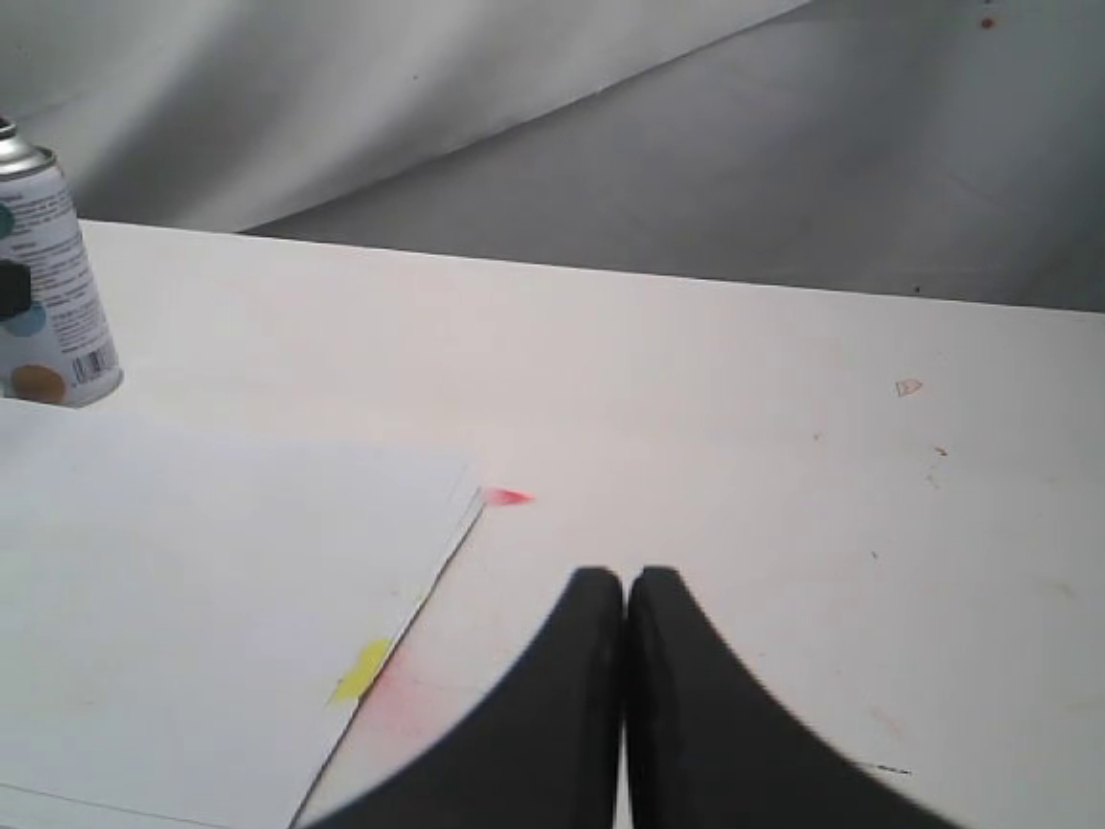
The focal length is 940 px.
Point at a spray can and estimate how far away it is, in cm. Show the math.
Pixel: (58, 349)
Edges: (61, 173), (61, 403)
Size in the image = 403 - 173 = 230 px
True size: about 12.3 cm
Depth = focal length * true size / size in the image = 940 * 12.3 / 230 = 50.3 cm
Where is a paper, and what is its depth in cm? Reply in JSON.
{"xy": [202, 584], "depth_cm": 40.0}
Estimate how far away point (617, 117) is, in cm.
92.2
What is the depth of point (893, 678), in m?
0.360
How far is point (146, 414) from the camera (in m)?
0.519
